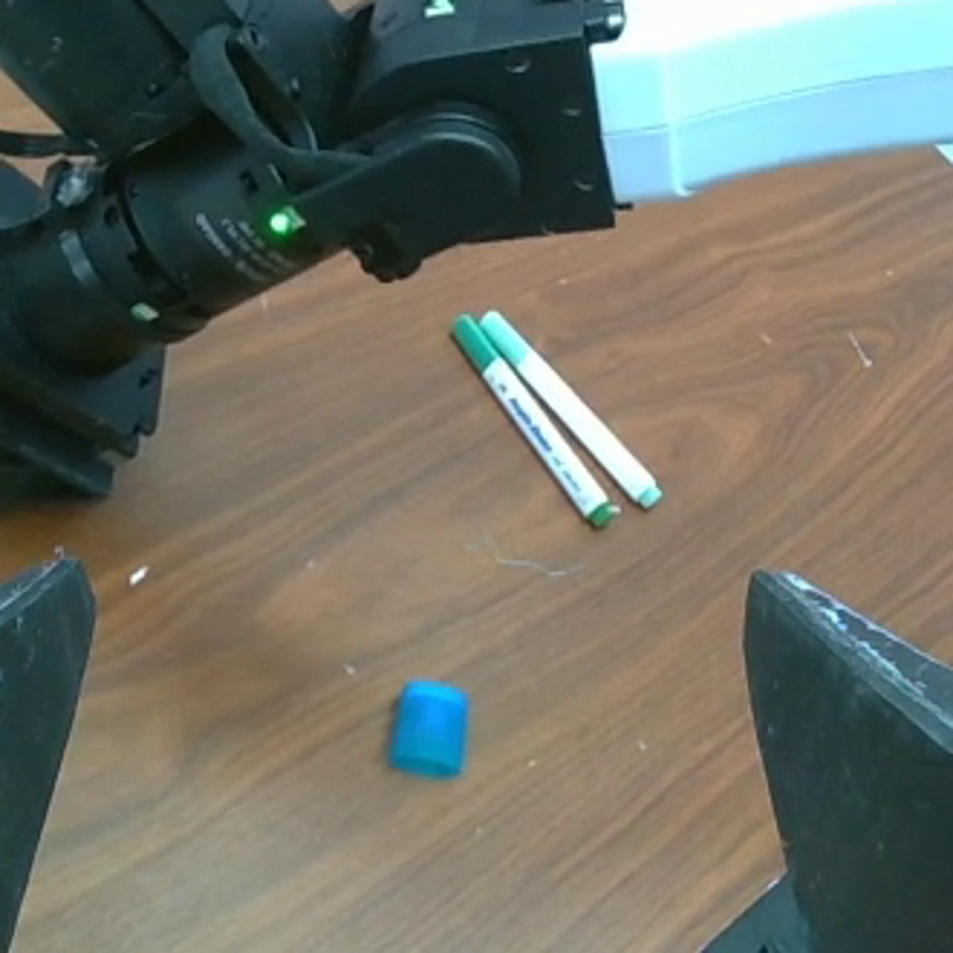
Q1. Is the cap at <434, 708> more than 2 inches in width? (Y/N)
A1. N.

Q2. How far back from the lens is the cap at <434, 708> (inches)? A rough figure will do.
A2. Roughly 16 inches.

